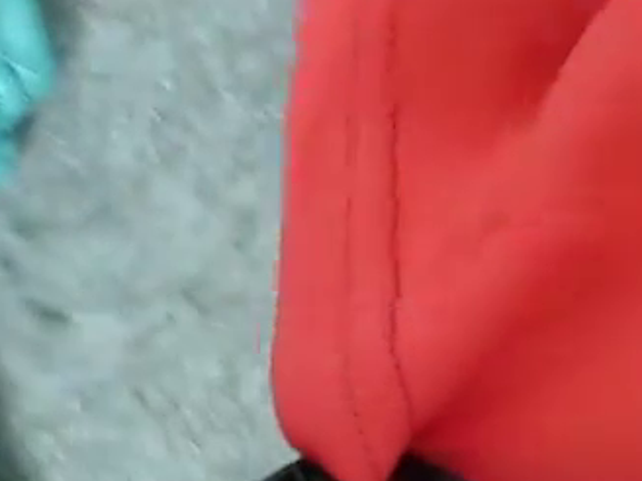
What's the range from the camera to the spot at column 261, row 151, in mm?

206

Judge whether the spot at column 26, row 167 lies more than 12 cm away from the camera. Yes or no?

Yes

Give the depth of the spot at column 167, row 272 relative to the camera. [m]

0.213

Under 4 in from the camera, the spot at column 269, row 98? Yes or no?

No

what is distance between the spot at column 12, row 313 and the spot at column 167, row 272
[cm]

4.0

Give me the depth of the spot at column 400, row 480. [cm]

12.6

